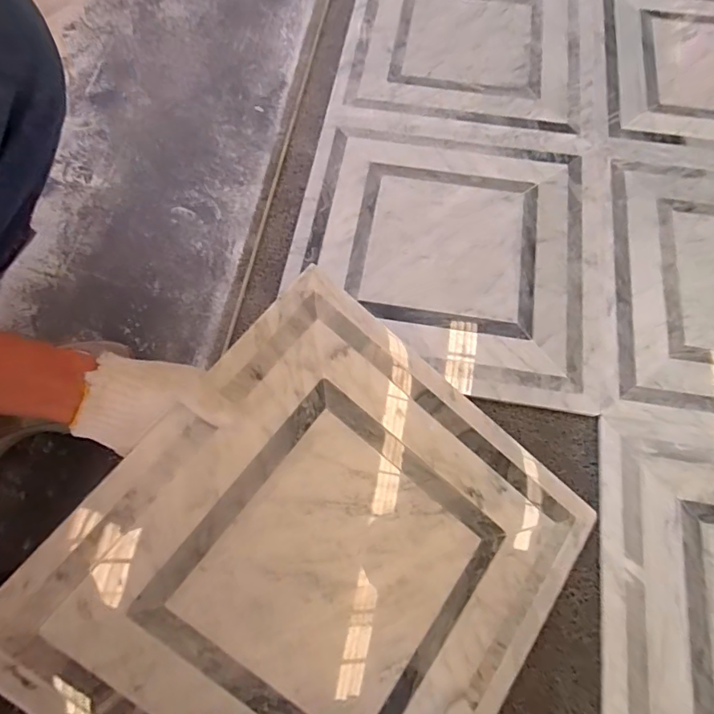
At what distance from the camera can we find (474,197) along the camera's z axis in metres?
0.634

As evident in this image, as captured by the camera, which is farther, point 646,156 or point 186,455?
point 646,156

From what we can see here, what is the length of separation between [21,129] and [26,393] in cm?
17.2

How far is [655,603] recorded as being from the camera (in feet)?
1.499

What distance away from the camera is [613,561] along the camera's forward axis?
1.566 feet

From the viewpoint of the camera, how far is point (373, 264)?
23.57 inches

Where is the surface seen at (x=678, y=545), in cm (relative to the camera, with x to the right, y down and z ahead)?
(33.4, 19.6, 47.4)

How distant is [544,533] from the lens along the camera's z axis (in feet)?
1.538

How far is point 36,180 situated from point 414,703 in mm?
521

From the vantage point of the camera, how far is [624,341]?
1.809 feet

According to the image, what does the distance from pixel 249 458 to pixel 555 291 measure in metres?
0.419

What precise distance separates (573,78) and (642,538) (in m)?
0.668

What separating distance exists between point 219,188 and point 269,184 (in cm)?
7.6

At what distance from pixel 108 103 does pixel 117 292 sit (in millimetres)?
347

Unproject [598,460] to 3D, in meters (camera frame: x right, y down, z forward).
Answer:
(0.273, 0.116, 0.517)

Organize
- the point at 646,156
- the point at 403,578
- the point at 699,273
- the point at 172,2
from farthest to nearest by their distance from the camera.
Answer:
the point at 172,2 > the point at 646,156 > the point at 699,273 > the point at 403,578

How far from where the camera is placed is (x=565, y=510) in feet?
1.588

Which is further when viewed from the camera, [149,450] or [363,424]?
[363,424]

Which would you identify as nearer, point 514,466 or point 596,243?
point 514,466

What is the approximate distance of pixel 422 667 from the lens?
1.393 ft

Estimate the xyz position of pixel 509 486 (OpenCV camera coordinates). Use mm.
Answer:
(156, 131, 471)

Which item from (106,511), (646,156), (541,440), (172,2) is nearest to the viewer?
(106,511)

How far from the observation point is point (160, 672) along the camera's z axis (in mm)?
376
